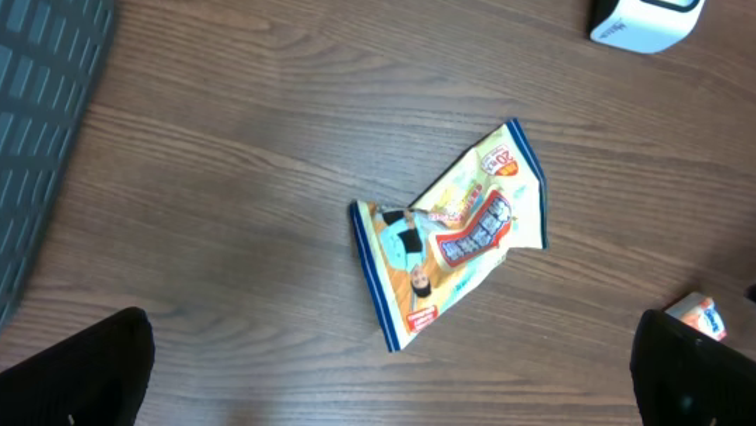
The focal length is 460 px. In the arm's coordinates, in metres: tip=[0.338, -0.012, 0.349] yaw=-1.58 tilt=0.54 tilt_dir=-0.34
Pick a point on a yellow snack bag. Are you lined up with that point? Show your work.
Yellow snack bag: pixel (434, 243)
Where the gripper would land: (312, 227)
Offset right in the picture ≈ 0.108 m
Offset up in the picture ≈ -0.012 m
Picture right, in the arm's axes = (cos(yaw), sin(yaw)) = (cos(-1.58), sin(-1.58)) = (-0.009, -1.000)
Picture up, in the arm's axes = (-sin(yaw), cos(yaw)) = (1.000, -0.009)
Move = offset right · picture right + offset up · picture up = 0.108 · (-0.009, -1.000) + (-0.012) · (1.000, -0.009) = (-0.013, -0.108) m
Target = tip + move = (0.338, -0.012) + (-0.013, -0.108) = (0.325, -0.120) m
Length of the move = √((-0.013)² + (-0.108)²) = 0.109 m
Lined up (within 0.02 m)? 0.109 ≥ 0.02, so no
